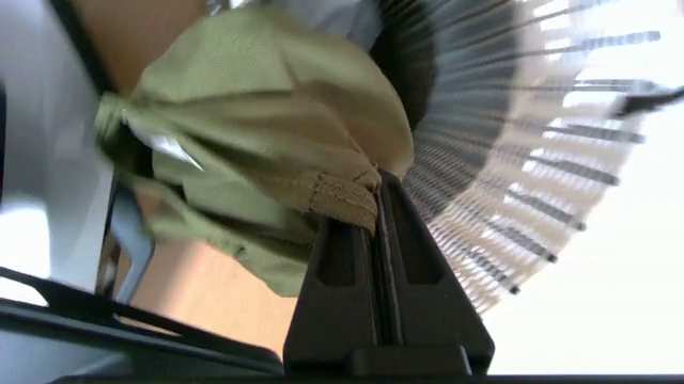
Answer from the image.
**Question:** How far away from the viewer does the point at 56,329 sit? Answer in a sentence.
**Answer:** The range from the camera to the point at 56,329 is 6.4 inches.

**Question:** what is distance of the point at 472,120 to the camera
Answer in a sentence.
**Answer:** The distance from the camera to the point at 472,120 comes out to 17.6 inches.

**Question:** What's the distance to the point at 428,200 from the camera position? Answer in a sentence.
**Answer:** The point at 428,200 is at a depth of 17.4 inches.

